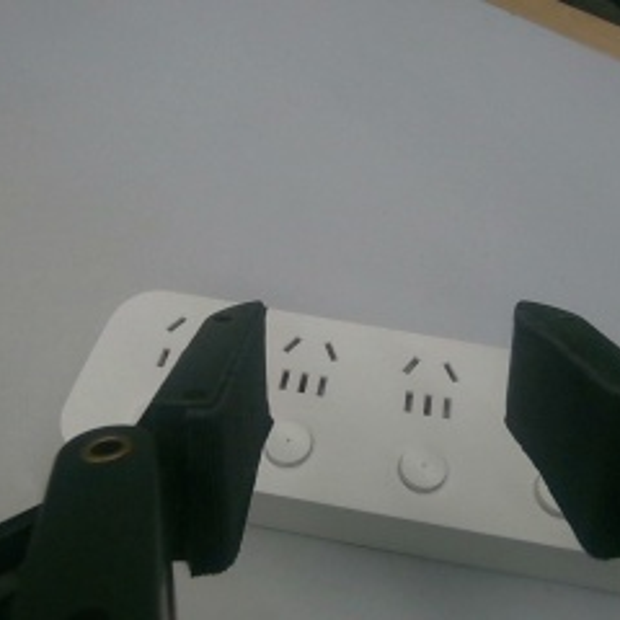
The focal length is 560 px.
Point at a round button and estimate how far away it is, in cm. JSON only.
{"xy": [290, 443], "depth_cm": 17.2}
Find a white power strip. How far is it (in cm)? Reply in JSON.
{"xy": [396, 471], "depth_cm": 17.0}
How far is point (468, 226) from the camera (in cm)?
28.2
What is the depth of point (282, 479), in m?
0.17
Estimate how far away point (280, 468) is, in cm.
16.9
